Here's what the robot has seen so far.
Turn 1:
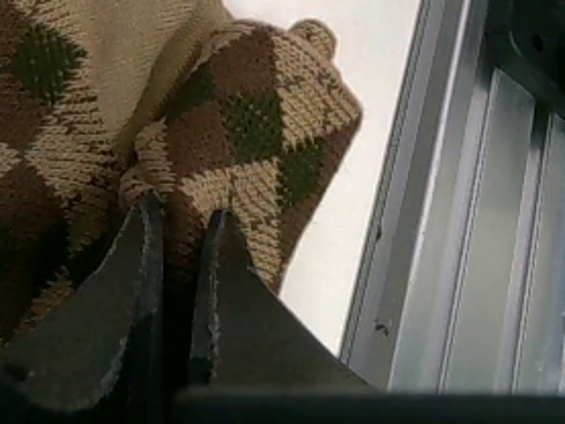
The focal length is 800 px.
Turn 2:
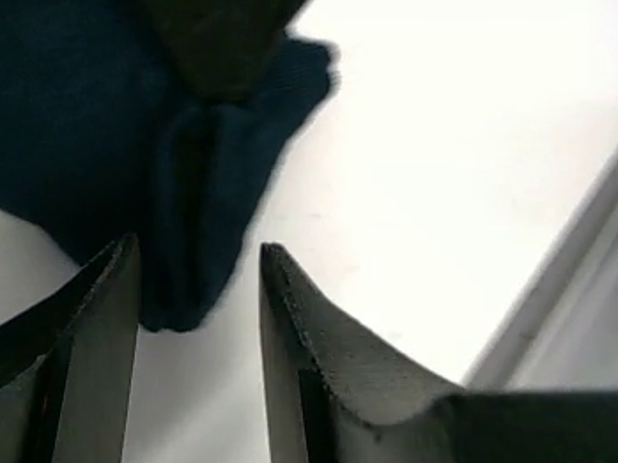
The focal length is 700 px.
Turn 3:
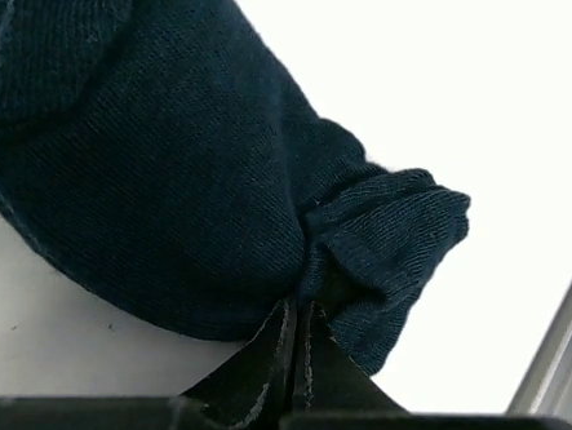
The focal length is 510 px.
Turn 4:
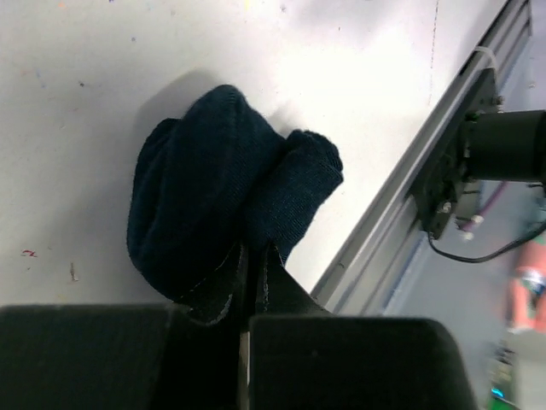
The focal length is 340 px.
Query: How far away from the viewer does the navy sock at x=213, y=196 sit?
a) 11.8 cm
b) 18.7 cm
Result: a
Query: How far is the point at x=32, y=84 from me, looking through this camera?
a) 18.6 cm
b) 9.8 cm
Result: b
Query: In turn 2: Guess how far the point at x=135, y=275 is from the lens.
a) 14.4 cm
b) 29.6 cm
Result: a
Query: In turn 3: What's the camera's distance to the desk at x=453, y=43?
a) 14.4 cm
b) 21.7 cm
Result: b
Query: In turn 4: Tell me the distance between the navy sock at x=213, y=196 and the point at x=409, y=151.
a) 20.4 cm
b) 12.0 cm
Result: a
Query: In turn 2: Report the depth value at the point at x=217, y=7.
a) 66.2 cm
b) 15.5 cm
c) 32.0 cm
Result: b
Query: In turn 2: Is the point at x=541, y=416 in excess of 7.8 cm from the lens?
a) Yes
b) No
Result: b
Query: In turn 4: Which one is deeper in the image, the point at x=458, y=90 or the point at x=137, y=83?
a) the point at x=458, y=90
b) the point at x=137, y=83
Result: a
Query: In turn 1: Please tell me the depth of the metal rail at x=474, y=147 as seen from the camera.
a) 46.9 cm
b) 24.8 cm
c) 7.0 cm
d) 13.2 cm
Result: b
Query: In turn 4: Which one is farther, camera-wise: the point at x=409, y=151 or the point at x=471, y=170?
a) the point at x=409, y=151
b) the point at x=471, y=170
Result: b
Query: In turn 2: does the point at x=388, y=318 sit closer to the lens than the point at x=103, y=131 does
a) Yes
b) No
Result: b
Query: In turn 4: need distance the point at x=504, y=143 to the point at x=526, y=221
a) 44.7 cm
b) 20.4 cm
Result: a
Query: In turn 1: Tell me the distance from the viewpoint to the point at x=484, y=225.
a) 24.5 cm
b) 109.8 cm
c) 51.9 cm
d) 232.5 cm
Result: a
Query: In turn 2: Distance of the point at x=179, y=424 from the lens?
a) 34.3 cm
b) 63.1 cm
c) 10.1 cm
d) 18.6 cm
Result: d
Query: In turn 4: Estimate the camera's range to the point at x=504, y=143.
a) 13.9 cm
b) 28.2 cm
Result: b
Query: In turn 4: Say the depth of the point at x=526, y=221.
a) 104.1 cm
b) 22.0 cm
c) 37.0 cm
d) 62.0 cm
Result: d
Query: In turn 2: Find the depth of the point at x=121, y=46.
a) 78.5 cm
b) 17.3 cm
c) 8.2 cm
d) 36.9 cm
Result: b
